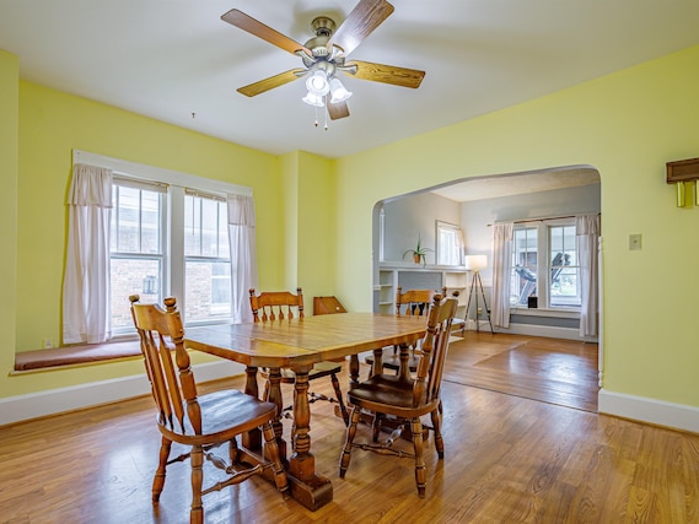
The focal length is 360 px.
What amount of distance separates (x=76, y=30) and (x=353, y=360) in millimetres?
2881

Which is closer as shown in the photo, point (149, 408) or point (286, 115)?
point (149, 408)

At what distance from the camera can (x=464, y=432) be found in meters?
2.49

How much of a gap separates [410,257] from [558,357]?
271cm

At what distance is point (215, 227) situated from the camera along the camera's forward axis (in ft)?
14.1

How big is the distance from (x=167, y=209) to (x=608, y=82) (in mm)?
4211

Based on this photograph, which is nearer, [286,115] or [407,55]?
[407,55]

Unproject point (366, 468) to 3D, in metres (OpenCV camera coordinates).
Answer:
(0.10, 1.15, 2.02)

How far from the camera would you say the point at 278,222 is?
487cm

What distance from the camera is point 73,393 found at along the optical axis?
2846 millimetres

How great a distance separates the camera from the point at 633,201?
2.76 meters

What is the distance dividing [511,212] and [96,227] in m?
6.56

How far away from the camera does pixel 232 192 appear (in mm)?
4394

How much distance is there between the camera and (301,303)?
9.55ft

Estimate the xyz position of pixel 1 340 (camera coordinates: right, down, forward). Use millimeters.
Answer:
(-2493, 565, 2574)

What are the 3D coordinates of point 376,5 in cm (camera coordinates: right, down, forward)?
(13, -122, 172)

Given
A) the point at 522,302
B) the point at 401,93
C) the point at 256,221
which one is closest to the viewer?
the point at 401,93

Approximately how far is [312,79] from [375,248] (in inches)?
102

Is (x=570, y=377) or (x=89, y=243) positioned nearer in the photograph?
(x=89, y=243)

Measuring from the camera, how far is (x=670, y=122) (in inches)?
103

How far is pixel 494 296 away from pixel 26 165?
6.91 m

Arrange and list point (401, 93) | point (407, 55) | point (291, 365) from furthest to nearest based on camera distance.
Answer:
point (401, 93)
point (407, 55)
point (291, 365)

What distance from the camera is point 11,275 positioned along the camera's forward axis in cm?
262
